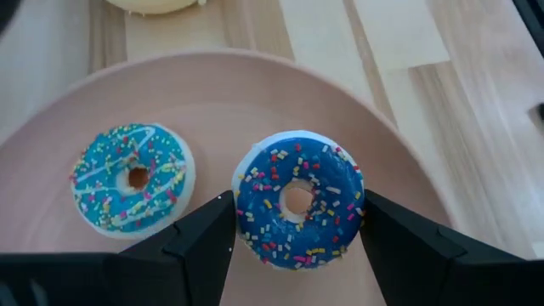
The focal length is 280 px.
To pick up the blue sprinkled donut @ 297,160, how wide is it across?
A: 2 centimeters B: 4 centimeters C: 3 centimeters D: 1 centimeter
B
